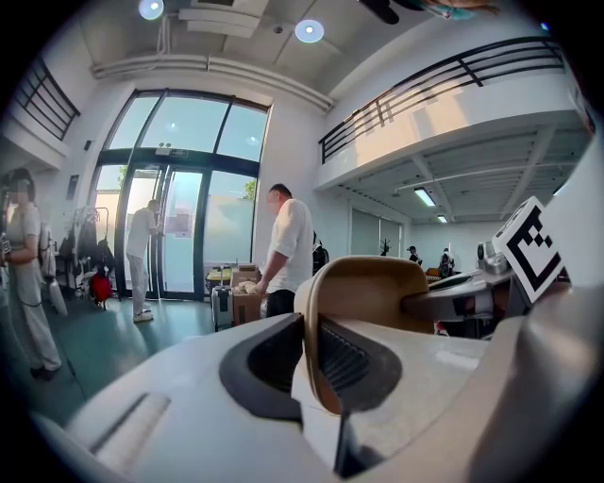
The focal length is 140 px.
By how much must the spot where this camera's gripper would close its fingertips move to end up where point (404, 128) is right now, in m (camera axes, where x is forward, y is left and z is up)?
(1.073, -1.162, 1.403)

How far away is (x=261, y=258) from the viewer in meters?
2.378

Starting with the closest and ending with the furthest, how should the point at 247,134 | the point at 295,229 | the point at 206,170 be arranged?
the point at 295,229 → the point at 206,170 → the point at 247,134

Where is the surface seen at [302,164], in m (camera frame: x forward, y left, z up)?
(2.698, 0.044, 1.627)

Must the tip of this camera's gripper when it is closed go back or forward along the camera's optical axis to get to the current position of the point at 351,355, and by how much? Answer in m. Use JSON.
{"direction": "back", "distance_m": 0.040}

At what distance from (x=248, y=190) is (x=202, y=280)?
72.31 inches

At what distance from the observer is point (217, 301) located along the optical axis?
1365 millimetres

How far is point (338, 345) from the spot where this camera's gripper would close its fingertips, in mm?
38

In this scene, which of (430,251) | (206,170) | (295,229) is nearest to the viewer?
(295,229)

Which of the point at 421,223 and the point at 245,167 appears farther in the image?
the point at 421,223

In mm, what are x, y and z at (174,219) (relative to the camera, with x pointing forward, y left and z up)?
(1855, 2172, 403)

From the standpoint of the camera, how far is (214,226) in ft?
7.239

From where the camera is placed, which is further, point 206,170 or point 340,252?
point 340,252

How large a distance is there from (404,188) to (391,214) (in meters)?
2.272

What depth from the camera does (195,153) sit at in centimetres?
188.6

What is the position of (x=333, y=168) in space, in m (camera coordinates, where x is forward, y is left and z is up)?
(2.286, -0.507, 1.316)

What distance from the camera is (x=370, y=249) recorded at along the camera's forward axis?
3.971m

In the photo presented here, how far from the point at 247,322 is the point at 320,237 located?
6.726ft

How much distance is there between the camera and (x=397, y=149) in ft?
4.309

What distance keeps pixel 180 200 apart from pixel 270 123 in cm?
225.8

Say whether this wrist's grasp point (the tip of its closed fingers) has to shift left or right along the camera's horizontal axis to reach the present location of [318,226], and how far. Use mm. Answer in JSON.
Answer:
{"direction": "right", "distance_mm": 281}

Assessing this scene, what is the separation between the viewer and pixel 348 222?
3330mm

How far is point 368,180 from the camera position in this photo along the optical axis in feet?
8.701

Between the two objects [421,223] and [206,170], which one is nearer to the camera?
[206,170]

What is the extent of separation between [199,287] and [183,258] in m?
0.571

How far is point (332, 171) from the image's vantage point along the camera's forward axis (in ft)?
7.577

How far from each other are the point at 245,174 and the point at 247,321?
245.0 cm
